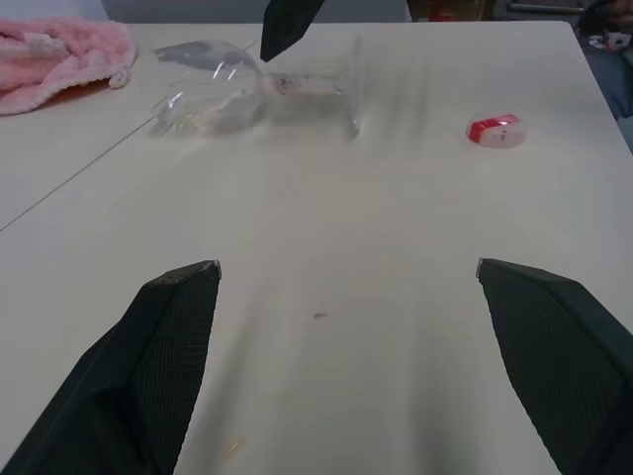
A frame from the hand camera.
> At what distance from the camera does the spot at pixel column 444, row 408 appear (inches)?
6.0 in
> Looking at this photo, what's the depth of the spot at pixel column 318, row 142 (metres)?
0.316 m
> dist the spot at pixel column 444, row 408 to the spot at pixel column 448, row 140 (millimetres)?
218 mm
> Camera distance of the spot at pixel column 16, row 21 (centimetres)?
48.2 cm
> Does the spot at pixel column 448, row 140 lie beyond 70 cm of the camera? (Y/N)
N
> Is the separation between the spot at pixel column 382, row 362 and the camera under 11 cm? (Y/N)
N
